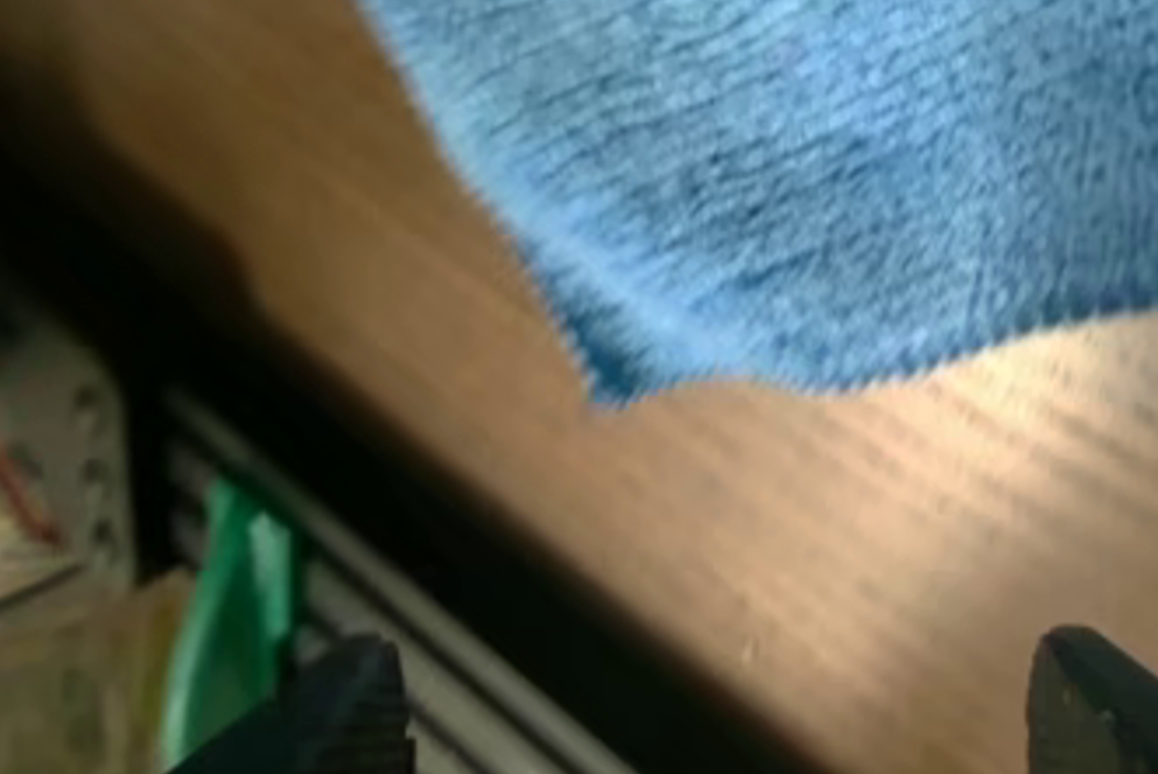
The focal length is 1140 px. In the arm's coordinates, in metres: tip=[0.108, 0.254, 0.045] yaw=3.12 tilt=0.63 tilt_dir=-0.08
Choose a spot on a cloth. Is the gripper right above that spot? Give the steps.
Cloth: at (967, 8)
Spot straight below the gripper: (987, 436)
Offset right in the picture ~ -0.006 m
Offset up in the picture ~ 0.051 m
Picture right, in the arm's axes = (cos(yaw), sin(yaw)) = (cos(3.12), sin(3.12)) = (-1.000, 0.022)
Picture up, in the arm's axes = (-sin(yaw), cos(yaw)) = (-0.022, -1.000)
Move = offset right * picture right + offset up * picture up = -0.006 * (-1.000, 0.022) + 0.051 * (-0.022, -1.000) = (0.005, -0.051) m
Target = tip + move = (0.108, 0.254) + (0.005, -0.051) = (0.113, 0.203) m
Distance to move = sqrt(0.005**2 + (-0.051)**2) = 0.051 m
Lined up (within 0.02 m)? 0.051 >= 0.02, so no
